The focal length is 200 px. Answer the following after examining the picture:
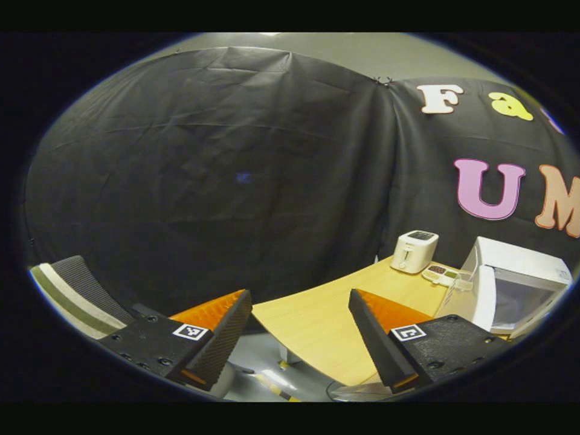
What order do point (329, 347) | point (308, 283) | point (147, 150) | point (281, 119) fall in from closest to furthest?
point (329, 347) < point (147, 150) < point (281, 119) < point (308, 283)

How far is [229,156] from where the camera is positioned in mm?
581

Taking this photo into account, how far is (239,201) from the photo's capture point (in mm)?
626

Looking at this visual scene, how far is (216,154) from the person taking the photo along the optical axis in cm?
56.3

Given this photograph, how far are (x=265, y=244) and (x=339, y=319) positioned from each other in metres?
0.409

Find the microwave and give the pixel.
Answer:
(512, 284)

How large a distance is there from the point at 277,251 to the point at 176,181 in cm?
45.7

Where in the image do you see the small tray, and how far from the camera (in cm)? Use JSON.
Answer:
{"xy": [441, 275], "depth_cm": 52.0}

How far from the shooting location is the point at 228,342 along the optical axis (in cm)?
8.1

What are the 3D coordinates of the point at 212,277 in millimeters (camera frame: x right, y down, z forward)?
(-288, 250, 644)

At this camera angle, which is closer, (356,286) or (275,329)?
(275,329)

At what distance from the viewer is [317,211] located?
29.01 inches

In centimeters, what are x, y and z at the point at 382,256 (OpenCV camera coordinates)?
(47.3, 22.7, 88.8)

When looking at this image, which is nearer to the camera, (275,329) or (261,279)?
(275,329)

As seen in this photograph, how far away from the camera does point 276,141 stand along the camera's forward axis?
62.0cm

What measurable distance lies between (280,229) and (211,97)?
23.56 inches

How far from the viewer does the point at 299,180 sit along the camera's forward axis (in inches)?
26.92

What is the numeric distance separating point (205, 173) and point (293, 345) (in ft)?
1.908

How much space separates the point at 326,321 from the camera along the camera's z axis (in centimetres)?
36.7

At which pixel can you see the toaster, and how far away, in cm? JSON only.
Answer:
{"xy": [414, 251], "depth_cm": 54.8}
